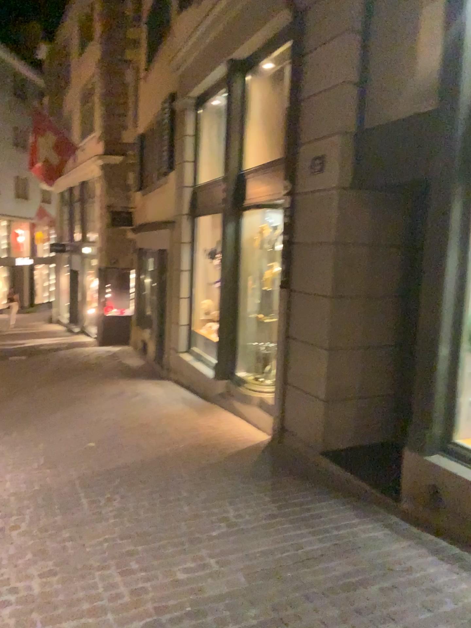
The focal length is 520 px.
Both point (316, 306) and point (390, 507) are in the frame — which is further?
point (316, 306)

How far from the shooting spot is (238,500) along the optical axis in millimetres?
3881

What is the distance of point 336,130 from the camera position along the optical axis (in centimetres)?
452

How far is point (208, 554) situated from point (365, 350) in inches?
99.1

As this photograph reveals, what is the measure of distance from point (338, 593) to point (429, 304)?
1951mm

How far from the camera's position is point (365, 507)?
12.4ft

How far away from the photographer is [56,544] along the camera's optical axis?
3195 mm

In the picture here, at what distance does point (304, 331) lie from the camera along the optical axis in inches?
196

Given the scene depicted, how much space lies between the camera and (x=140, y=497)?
390cm

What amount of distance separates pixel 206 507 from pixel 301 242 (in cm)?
249

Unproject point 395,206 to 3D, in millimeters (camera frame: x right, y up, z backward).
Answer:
(1351, 851, -4398)

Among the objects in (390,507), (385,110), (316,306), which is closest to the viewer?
(390,507)

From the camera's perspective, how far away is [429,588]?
2748mm

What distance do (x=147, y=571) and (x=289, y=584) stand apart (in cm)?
79

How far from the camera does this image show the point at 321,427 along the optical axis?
4832 millimetres

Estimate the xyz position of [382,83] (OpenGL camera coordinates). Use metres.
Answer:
(1.20, 1.82, -4.24)

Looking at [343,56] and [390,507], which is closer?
[390,507]

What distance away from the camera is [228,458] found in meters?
4.79

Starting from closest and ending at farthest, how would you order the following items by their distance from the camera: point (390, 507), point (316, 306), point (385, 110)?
point (390, 507) < point (385, 110) < point (316, 306)

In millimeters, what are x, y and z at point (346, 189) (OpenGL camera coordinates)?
(974, 1034, -4566)

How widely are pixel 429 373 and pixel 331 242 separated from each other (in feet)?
4.82

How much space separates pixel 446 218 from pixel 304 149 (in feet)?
5.47
